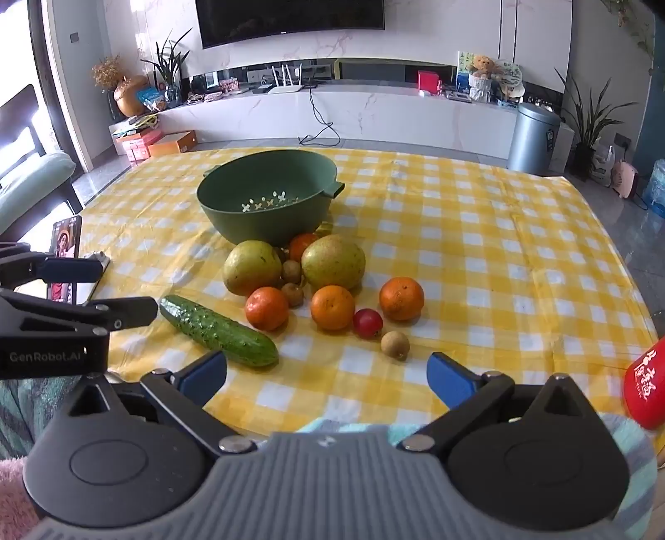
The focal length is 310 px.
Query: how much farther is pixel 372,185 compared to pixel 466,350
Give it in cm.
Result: 23.7 centimeters
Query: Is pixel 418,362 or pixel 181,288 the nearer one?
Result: pixel 418,362
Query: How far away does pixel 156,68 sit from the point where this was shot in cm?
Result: 172.5 centimeters
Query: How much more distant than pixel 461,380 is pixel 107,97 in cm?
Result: 171.3 centimeters
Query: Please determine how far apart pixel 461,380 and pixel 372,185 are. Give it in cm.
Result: 47.6 centimeters
